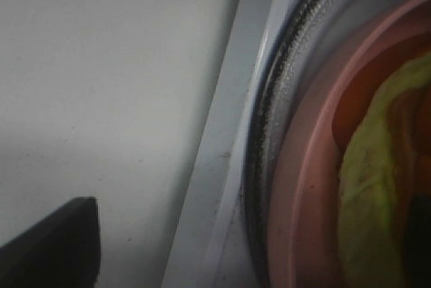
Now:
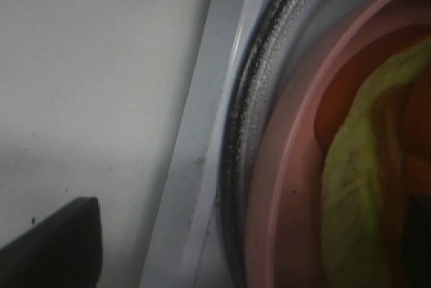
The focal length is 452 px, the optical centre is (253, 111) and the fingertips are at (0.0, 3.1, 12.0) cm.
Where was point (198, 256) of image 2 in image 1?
[222, 244]
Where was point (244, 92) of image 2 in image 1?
[269, 92]
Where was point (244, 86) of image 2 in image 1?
[269, 87]
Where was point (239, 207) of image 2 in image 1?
[261, 199]
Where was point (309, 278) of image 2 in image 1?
[326, 268]
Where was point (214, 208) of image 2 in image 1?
[238, 199]
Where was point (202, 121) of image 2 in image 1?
[229, 118]
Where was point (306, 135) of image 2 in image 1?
[326, 134]
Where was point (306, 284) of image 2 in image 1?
[322, 274]
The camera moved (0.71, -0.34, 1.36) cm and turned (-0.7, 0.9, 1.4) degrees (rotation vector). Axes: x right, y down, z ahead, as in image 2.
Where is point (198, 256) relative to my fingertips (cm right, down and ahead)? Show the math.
Same point in image 1: (222, 244)
Lens distortion: small
With the camera's turn undone = (222, 244) rotated by (0.7, -0.9, -1.4) degrees = (218, 239)
Disparity in x = 218 - 198 = 20 px
Pixels from centre = 218 - 253 = -35 px
Depth = (focal length * move right - pixels from centre * move ahead) / disparity = (452 * 0.71 - (-35) * 1.36) / 20 = (320.92 - (-47.6)) / 20 = 368.52 / 20 = 18.4 cm
Right of the camera = (x - centre x) * depth / focal length = (198 - 253) * 18.4 / 452 = -2.2 cm
Down from the camera = (y - centre y) * depth / focal length = (256 - 111) * 18.4 / 452 = 5.9 cm
Offset = (right, down, depth) - fingertips = (-2.2, 5.9, 18.4) - (0.0, 3.1, 12.0) = (-2.2, 2.8, 6.4) cm
Between the fingers? no
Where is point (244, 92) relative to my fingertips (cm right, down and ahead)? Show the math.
Same point in image 1: (269, 92)
Lens distortion: small
With the camera's turn undone = (269, 92) rotated by (0.7, -0.9, -1.4) degrees = (261, 86)
Disparity in x = 261 - 244 = 17 px
Pixels from centre = 261 - 253 = 8 px
Depth = (focal length * move right - pixels from centre * move ahead) / disparity = (452 * 0.71 - 8 * 1.36) / 17 = (320.92 - 10.88) / 17 = 310.04 / 17 = 18.2 cm
Right of the camera = (x - centre x) * depth / focal length = (244 - 253) * 18.2 / 452 = -0.4 cm
Down from the camera = (y - centre y) * depth / focal length = (92 - 111) * 18.2 / 452 = -0.8 cm
Offset = (right, down, depth) - fingertips = (-0.4, -0.8, 18.2) - (0.0, 3.1, 12.0) = (-0.4, -3.9, 6.2) cm
Between the fingers? no
